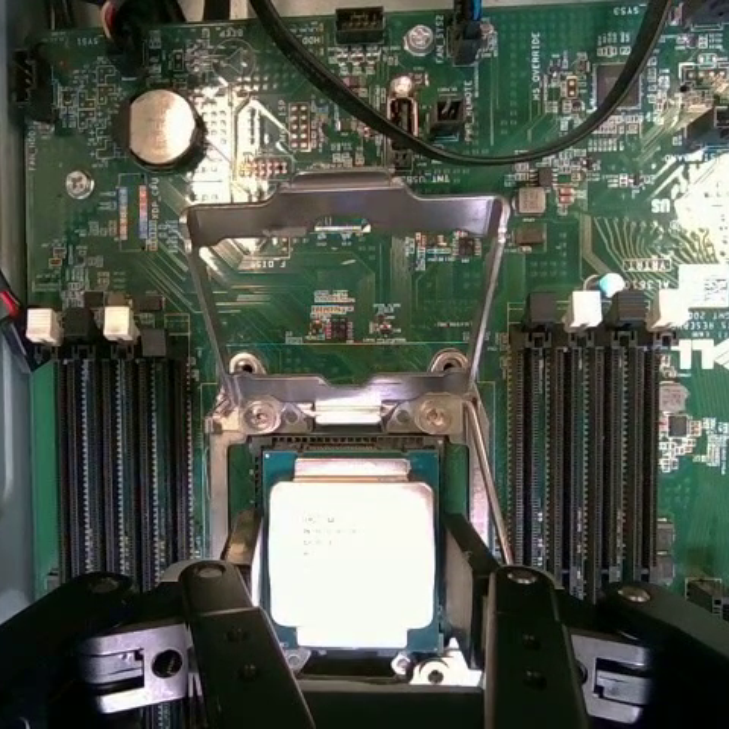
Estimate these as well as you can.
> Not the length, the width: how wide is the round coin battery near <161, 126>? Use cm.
~2.2 cm
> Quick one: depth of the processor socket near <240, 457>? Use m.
~0.166 m
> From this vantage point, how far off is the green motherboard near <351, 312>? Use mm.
~164 mm
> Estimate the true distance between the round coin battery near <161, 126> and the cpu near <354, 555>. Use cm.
~12.3 cm
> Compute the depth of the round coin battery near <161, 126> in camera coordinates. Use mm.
~161 mm
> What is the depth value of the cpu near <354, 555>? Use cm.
~14.7 cm
